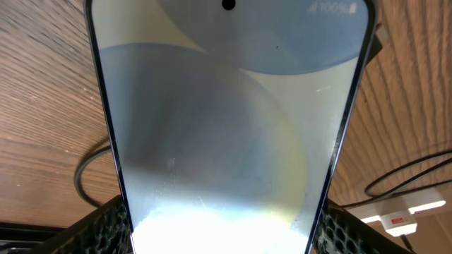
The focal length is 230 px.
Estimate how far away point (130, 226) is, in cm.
9.0
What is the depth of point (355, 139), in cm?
21.1
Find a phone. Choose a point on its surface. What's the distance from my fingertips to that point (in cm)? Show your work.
Where the fingertips would meet: at (224, 208), depth ≈ 9.5 cm
Phone: at (229, 73), depth ≈ 6.6 cm
Forward = object depth − fingertip depth = 6.6 − 9.5 = -2.9 cm
Right of the fingertips ≈ 0.2 cm
Down from the fingertips ≈ -4.9 cm
Straight-line distance = √(forward² + right² + down²) = √((-2.9)² + 0.2² + (-4.9)²) = 5.7 cm
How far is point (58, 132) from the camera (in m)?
0.150
